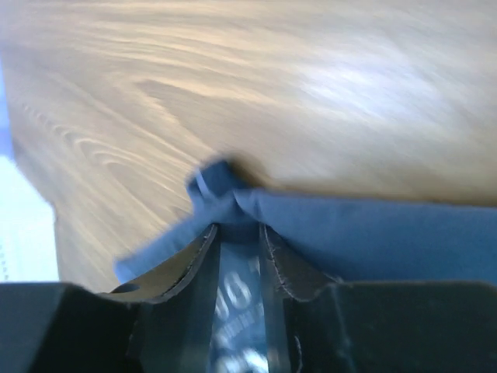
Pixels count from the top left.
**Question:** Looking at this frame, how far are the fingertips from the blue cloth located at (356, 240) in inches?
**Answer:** about 2.2 inches

